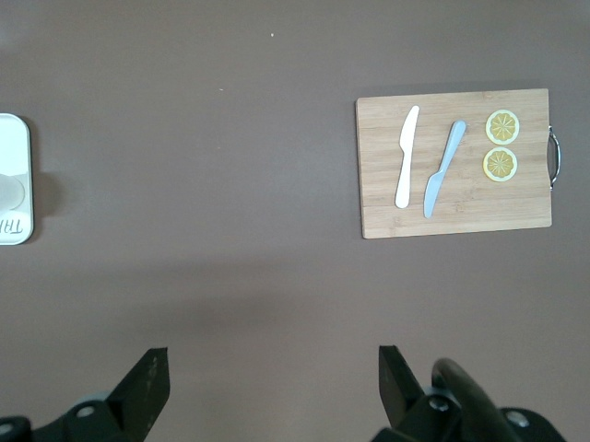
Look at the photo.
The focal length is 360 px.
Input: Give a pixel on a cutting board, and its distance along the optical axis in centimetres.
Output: (460, 207), 61.6 cm
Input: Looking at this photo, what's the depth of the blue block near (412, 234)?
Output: No blue block in view, so I can't say.
